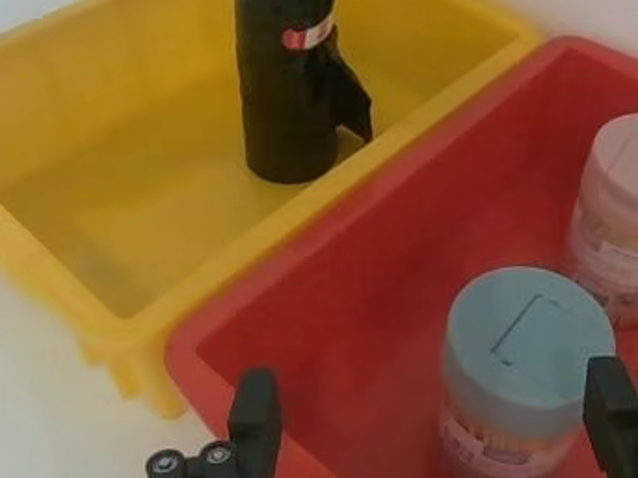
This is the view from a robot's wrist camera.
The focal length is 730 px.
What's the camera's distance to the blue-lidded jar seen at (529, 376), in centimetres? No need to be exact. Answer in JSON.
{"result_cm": 20}
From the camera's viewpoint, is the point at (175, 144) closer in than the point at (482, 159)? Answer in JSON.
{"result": false}
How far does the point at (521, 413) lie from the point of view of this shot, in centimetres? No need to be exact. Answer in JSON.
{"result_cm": 20}
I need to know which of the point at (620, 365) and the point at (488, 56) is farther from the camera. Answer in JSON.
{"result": "point at (488, 56)"}
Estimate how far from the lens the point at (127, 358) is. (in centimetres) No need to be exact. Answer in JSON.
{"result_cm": 24}
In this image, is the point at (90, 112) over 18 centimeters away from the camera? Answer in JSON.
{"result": true}
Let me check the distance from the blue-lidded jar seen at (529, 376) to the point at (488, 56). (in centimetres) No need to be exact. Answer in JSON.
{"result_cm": 21}
